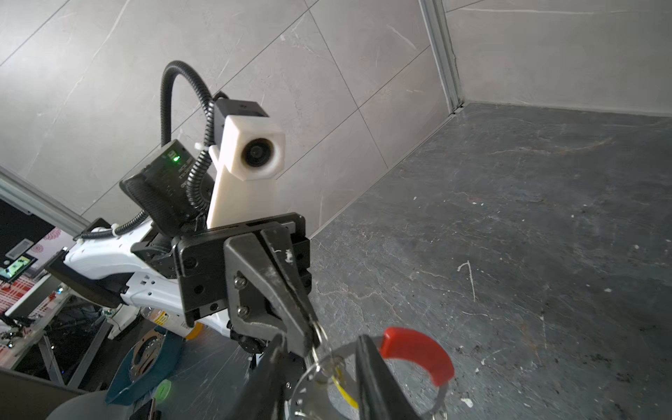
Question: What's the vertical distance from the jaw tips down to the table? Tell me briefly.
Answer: The tool tip's height over the table is 13 inches.

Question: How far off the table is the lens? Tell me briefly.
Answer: The camera is 16 inches above the table.

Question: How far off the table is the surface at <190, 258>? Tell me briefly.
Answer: The surface at <190, 258> is 14 inches above the table.

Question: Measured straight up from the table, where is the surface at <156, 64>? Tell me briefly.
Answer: Measured up from the table, the surface at <156, 64> is at 21 inches.

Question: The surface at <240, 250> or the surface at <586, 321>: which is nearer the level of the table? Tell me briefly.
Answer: The one that's lower is the surface at <586, 321>.

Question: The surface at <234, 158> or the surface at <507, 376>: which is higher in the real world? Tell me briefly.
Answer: The one that's higher is the surface at <234, 158>.

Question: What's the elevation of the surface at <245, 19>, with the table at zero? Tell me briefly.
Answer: Relative to the table, the height of the surface at <245, 19> is 19 inches.

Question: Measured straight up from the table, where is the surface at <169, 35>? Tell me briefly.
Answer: Relative to the table, the height of the surface at <169, 35> is 22 inches.

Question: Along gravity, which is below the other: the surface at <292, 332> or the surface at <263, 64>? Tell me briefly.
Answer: Of the surface at <292, 332> and the surface at <263, 64>, the surface at <292, 332> is lower.

